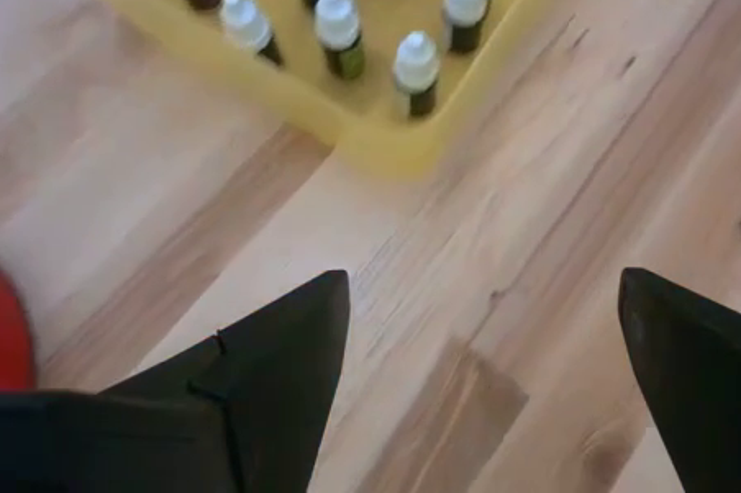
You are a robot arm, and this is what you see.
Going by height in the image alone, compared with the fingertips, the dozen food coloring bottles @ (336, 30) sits higher.
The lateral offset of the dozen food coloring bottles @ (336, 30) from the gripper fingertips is 5.3cm left.
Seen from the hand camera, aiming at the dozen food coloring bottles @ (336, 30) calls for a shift up.
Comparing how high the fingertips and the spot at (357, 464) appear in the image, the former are higher.
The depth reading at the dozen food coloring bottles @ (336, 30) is 21.9cm.
